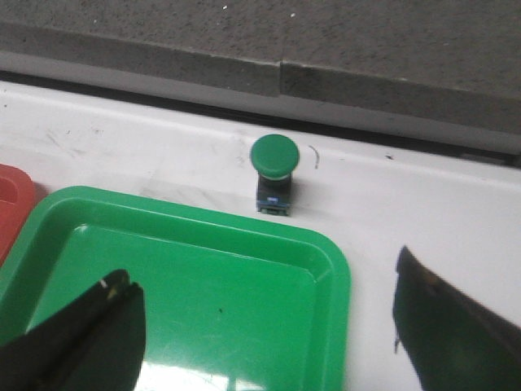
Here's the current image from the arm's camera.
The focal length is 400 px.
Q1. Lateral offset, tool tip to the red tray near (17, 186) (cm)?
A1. left by 21.0 cm

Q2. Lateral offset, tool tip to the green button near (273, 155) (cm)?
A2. right by 0.8 cm

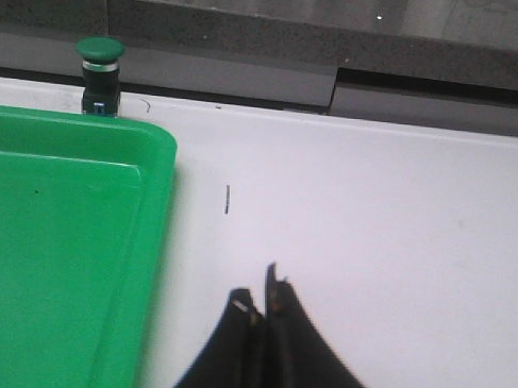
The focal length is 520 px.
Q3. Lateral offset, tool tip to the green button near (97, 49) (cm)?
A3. left by 12.8 cm

